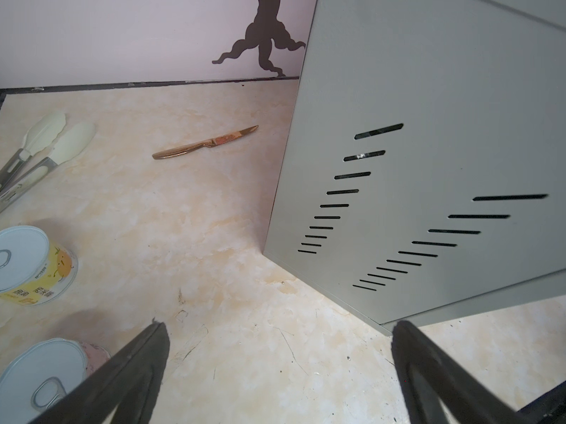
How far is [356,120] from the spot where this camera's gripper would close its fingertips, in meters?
0.119

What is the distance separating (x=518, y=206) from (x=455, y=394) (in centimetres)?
11.6

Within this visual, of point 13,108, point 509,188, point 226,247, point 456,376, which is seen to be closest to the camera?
point 456,376

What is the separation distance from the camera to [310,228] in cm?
25.2

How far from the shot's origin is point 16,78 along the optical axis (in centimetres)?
46.3

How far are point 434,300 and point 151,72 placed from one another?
667mm

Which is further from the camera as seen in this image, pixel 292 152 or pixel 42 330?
pixel 42 330

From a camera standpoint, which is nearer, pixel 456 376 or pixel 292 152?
pixel 456 376

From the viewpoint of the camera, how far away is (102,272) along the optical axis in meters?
0.325

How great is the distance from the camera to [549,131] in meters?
0.103

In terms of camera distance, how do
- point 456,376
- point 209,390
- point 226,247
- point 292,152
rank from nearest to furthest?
point 456,376, point 292,152, point 209,390, point 226,247

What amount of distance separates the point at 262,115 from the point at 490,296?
1.574ft

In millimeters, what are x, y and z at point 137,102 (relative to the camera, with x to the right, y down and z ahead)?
(-310, -219, 490)

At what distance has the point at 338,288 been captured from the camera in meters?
0.319

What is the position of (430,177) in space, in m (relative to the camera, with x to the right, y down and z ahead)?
(0.089, -0.020, 0.146)

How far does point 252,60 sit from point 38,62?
0.443m

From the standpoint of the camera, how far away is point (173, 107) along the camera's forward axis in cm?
49.9

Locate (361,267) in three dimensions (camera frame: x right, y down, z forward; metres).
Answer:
(0.082, 0.054, 0.254)

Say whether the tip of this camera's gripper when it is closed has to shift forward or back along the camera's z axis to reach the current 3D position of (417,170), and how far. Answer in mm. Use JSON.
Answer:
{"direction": "forward", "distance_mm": 50}

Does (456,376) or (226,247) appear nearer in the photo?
(456,376)

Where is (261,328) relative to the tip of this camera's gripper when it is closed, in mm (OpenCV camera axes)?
(-26, 98, 228)

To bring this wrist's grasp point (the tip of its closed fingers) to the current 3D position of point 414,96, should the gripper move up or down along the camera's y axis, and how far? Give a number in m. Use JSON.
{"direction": "up", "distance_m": 0.101}

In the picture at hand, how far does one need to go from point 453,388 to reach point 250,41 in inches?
26.34

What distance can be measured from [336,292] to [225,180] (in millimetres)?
256

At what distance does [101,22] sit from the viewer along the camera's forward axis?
17.35 inches

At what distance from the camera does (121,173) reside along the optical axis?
403 mm

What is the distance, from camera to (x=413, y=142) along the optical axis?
13.5 centimetres
